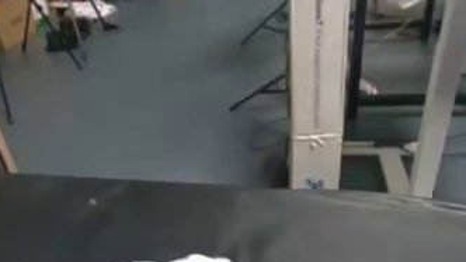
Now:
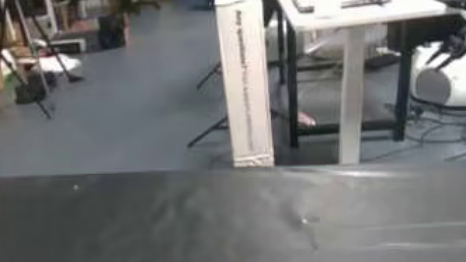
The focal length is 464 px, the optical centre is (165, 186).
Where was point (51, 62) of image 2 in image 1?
[85, 7]
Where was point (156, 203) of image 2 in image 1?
[217, 251]
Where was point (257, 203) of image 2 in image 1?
out of view
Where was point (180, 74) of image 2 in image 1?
[224, 27]
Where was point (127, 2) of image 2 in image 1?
out of view
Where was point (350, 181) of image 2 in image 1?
out of view
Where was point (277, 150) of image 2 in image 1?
hidden
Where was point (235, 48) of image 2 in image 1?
out of view
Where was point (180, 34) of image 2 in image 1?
out of view
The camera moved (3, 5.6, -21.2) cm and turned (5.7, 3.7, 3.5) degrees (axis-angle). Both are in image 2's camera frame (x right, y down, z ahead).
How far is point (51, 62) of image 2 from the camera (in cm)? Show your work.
Match in image 1: (85, 7)
Lens distortion: small
Without the rotation = (85, 7) rotated by (-5.7, -3.7, -3.5) degrees = (48, 62)
Shift in x = 48 − 51 = -3 px, too small to triangulate
Estimated depth ≈ 444.6 cm
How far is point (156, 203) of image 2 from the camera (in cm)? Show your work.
Match in image 1: (217, 251)
Lens distortion: small
Without the rotation = (217, 251) rotated by (-5.7, -3.7, -3.5) degrees = (193, 296)
Shift in y = 296 − 203 = 93 px
Pixels from centre = 296 − 186 = 110 px
Depth = (focal length × move down − pixels from centre × move ahead) / shift = (464 × 5.6 − 110 × (-21.2)) / 93 = (2598.4 − (-2332)) / 93 = 4930.4 / 93 = 53.0 cm
